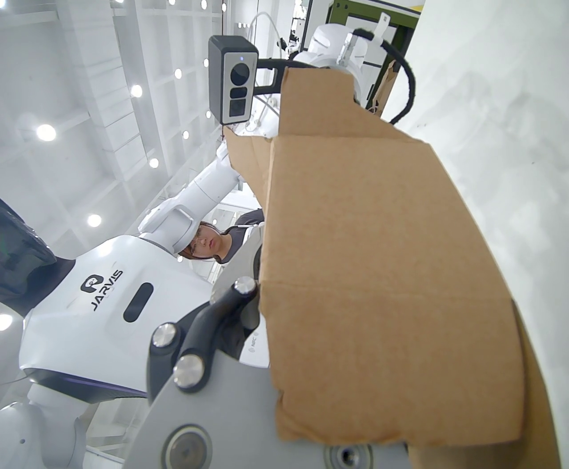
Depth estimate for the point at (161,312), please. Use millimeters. 363 mm.
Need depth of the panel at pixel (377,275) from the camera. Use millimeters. 64 mm.
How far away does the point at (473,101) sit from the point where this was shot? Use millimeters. 255 mm.
